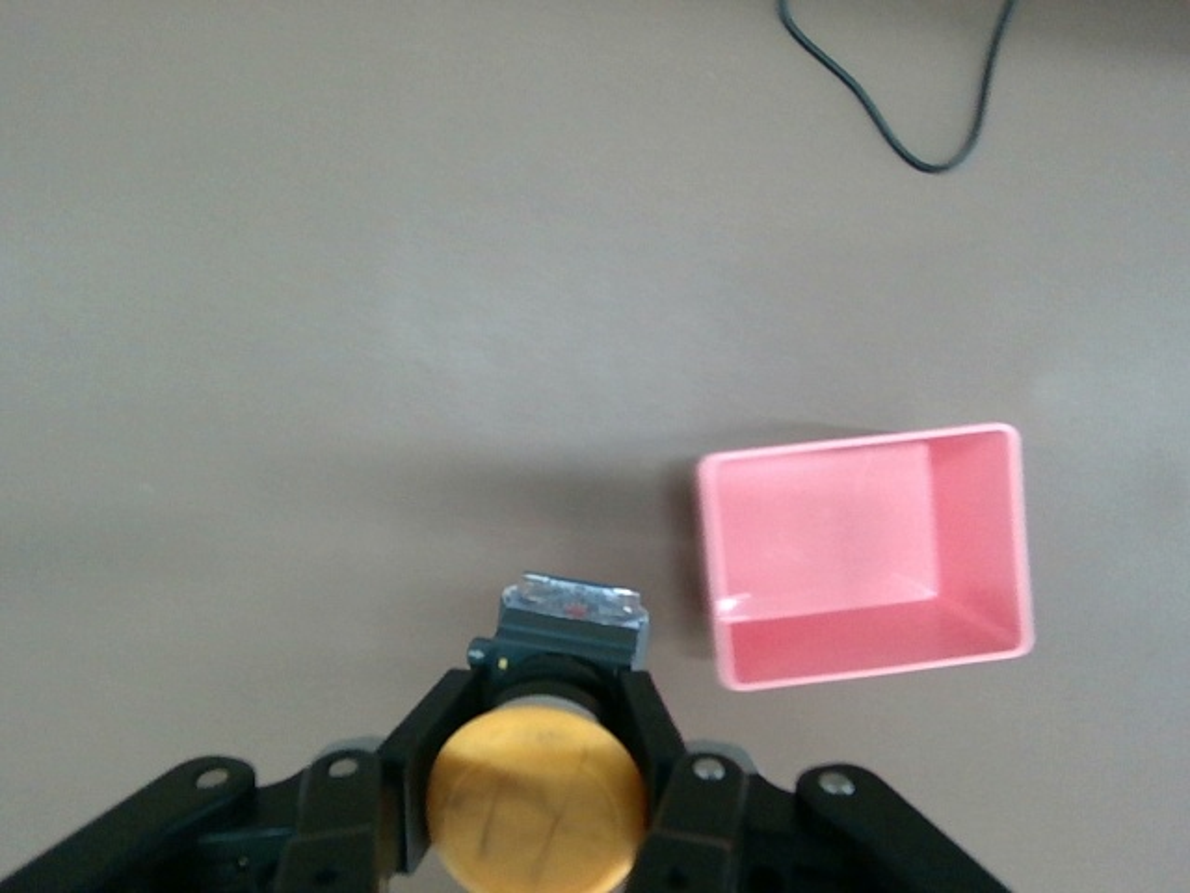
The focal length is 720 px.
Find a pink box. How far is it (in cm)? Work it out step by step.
Pixel: (865, 555)
Endpoints: (854, 439), (877, 674)
Span in pixels = √((877 - 854)² + (674 - 439)²) = 236 px
True span ≈ 12.4 cm
Distance from the camera = focal length × true span / span in pixels = 720 × 12.4 / 236 = 37.8 cm
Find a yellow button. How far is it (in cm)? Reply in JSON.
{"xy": [538, 799], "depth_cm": 12.3}
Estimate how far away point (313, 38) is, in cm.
37.1
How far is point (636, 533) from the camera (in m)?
0.39
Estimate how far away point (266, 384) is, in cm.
38.0
